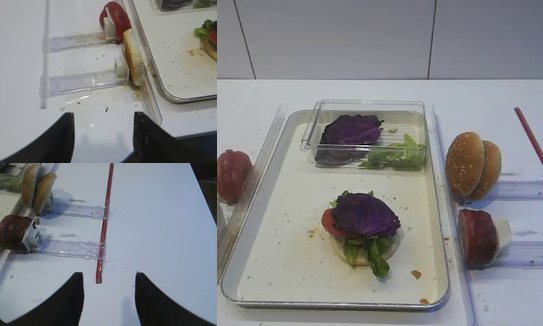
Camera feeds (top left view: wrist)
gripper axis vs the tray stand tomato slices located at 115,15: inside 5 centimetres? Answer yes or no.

no

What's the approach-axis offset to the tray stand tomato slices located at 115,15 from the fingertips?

around 26.0 centimetres

